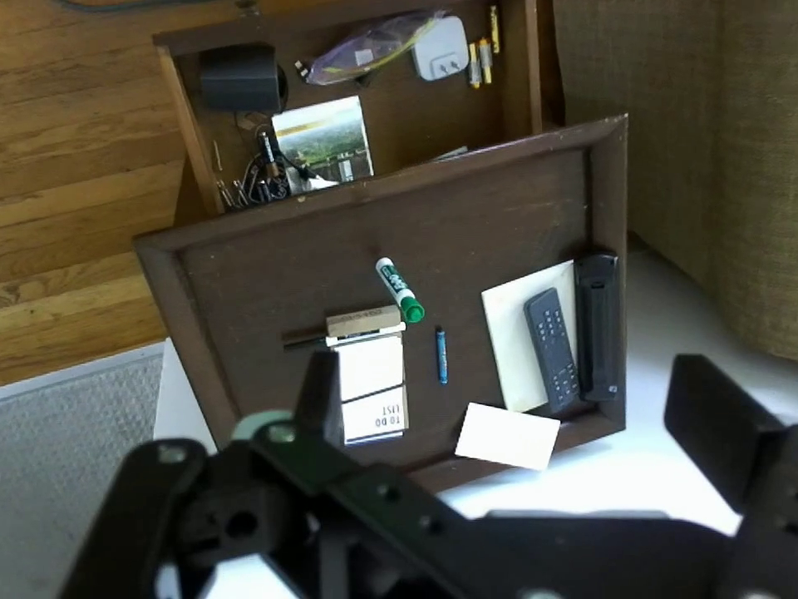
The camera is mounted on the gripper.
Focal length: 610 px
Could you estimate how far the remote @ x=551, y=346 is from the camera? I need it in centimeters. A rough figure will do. 72 centimeters
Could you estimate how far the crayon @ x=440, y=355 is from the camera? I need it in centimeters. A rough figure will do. 72 centimeters
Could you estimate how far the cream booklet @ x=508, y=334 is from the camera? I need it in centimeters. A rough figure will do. 73 centimeters
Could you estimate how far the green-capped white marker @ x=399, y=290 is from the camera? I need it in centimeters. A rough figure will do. 59 centimeters
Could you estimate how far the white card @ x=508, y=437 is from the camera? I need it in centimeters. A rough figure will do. 79 centimeters
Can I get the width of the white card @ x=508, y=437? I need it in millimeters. 72 millimeters
